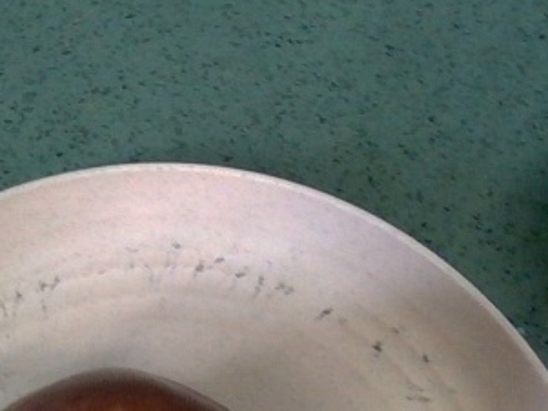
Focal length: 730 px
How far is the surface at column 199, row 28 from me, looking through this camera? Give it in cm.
29.3 centimetres.
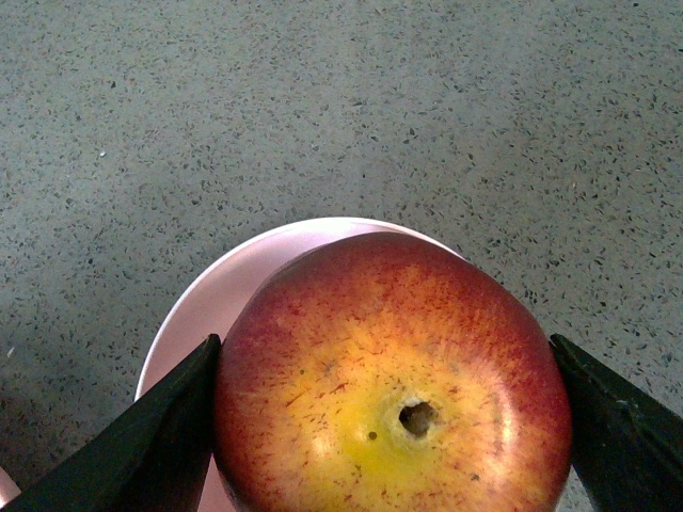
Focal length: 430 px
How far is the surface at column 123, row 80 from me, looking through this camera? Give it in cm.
23.0 centimetres.
